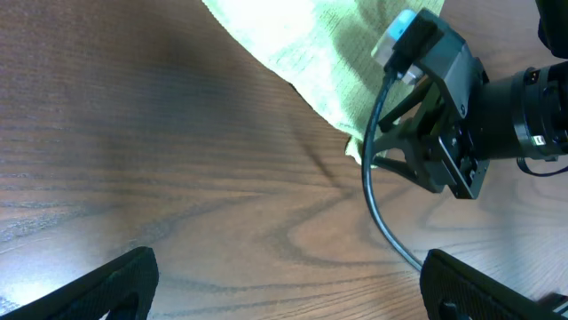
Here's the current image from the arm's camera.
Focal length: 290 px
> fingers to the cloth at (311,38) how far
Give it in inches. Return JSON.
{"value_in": 10}
